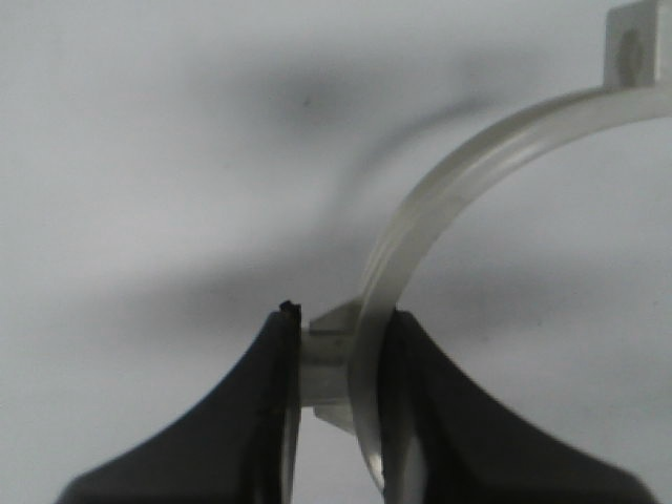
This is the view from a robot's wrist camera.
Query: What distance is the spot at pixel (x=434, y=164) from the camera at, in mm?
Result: 182 millimetres
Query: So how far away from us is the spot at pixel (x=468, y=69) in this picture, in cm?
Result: 17.8 centimetres
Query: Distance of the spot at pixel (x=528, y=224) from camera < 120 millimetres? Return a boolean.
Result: false
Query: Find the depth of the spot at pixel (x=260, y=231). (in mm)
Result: 179 millimetres
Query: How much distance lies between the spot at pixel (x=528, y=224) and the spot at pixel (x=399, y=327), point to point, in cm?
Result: 10.0 centimetres
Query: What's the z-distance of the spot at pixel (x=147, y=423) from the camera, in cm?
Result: 18.5 centimetres
